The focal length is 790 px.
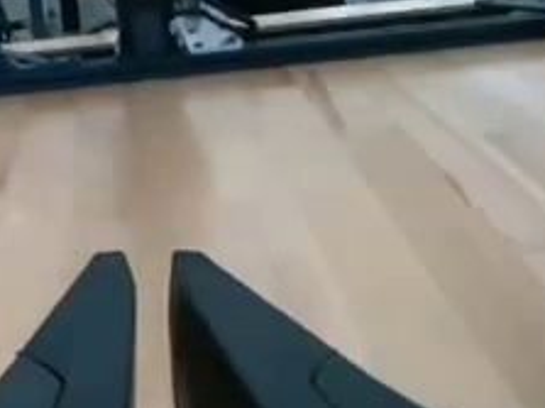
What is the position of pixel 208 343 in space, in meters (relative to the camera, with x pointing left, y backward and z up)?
(0.007, -0.084, -0.014)

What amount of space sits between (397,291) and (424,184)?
12.7 cm

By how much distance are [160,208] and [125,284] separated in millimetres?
419

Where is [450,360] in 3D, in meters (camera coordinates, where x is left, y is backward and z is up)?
(-0.074, -0.379, -0.067)

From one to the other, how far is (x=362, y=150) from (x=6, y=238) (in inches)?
10.04

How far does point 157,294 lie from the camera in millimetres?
422

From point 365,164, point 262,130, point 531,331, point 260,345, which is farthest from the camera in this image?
point 262,130

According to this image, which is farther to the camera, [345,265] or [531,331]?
[345,265]

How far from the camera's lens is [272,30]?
807 millimetres

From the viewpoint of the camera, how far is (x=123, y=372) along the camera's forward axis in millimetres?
71

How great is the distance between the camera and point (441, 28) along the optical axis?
783 millimetres

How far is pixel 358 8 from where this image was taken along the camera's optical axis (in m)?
0.891

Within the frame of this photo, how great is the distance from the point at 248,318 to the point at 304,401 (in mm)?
17

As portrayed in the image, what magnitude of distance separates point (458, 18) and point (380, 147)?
0.933 feet

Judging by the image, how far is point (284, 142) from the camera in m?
0.596

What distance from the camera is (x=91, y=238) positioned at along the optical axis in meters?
0.475

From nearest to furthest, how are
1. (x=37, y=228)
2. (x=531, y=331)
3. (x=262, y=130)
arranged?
1. (x=531, y=331)
2. (x=37, y=228)
3. (x=262, y=130)

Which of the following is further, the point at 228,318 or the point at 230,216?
the point at 230,216

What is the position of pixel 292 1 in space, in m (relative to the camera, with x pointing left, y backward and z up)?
(-0.062, -2.927, 0.729)

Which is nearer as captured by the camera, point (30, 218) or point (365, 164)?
point (30, 218)

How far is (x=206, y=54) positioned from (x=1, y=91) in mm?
197

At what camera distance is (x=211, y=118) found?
0.646 m

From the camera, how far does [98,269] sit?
0.314ft
